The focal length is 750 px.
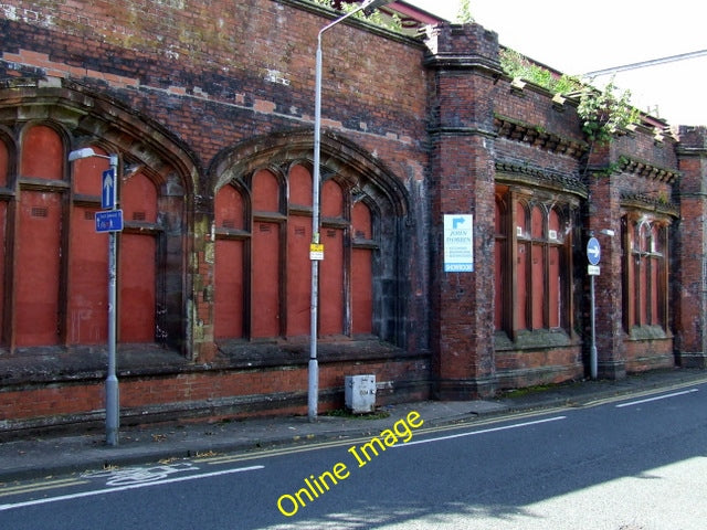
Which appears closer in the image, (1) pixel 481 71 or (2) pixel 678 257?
(1) pixel 481 71

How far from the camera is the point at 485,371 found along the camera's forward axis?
15.4 metres

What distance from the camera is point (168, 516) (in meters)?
6.66

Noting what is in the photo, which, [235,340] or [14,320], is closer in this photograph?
[14,320]

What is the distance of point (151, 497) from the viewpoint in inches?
288

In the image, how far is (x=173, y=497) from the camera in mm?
7301

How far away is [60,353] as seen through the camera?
1060cm

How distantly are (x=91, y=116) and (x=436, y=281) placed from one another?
756 cm

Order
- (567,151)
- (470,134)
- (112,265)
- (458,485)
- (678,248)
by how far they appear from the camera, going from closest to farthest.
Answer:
1. (458,485)
2. (112,265)
3. (470,134)
4. (567,151)
5. (678,248)

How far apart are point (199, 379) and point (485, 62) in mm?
8781

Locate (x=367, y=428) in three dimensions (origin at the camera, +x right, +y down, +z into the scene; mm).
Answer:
(217, 2579, 11789)

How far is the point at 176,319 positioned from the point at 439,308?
571 cm

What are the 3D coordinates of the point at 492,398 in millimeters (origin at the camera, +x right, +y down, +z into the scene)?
(2840, 2727, 15359)

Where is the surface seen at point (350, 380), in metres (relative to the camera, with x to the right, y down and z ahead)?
(-0.05, 2.03, 13.18)

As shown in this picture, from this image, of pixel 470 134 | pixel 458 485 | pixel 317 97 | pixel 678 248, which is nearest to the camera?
pixel 458 485

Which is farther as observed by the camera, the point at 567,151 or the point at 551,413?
the point at 567,151

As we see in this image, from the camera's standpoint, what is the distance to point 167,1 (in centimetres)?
1178

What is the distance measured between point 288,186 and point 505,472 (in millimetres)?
6909

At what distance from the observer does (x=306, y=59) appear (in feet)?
44.5

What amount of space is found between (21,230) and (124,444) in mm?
3318

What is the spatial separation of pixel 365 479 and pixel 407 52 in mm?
9892

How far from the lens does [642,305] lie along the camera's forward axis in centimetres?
2373

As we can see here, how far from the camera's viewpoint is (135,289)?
1170 centimetres
